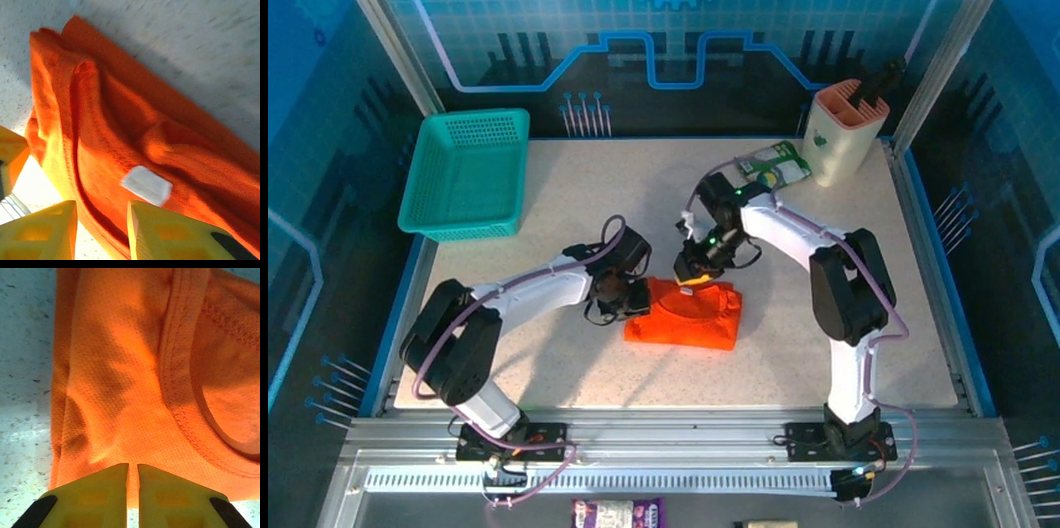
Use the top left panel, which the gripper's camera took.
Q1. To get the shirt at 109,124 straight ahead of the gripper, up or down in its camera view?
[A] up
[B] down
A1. [A]

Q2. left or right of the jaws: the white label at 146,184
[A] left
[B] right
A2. [B]

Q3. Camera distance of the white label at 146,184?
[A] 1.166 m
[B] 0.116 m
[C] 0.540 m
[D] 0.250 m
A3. [B]

